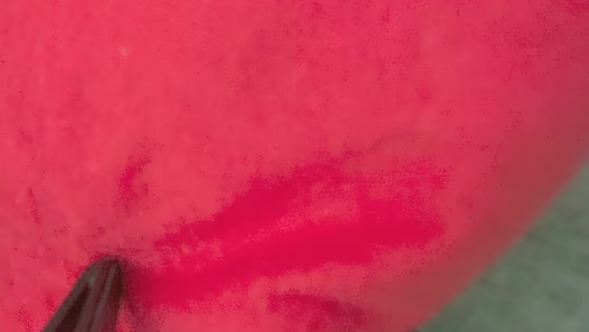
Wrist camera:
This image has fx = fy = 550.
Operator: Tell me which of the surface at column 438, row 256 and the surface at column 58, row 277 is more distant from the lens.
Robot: The surface at column 58, row 277.
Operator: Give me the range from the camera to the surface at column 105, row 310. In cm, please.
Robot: 8.7 cm.
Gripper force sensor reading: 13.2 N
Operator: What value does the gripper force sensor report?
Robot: 13.2 N
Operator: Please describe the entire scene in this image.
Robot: A pinkish-red surface with darker, blotchy streaks fills most of the view. A dark, narrow tip, probably part of the gripper, enters at the lower left. A blurred grey-green area is visible at the lower right.
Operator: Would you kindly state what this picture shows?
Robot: The picture shows a blurry close-up of a pinkish-red object, with a dark tip near its lower edge and a grey-green area behind it.
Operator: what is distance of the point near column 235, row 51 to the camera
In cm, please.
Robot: 8.5 cm.
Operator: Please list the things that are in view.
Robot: A pinkish-red surface, a dark tip and a grey-green background
